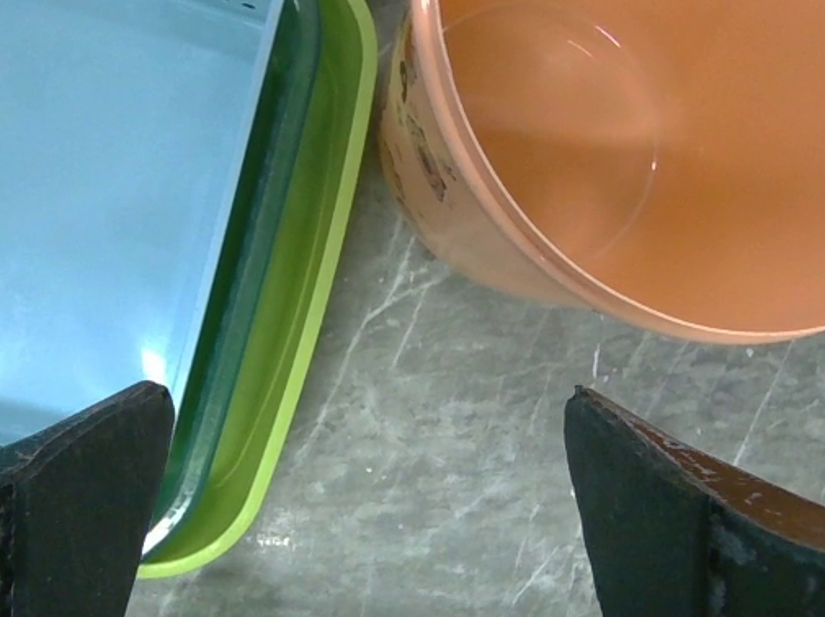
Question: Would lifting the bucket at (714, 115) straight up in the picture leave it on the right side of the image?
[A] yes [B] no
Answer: A

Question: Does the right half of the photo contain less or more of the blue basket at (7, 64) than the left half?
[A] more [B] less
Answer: B

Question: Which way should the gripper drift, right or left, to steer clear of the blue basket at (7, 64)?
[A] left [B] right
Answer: B

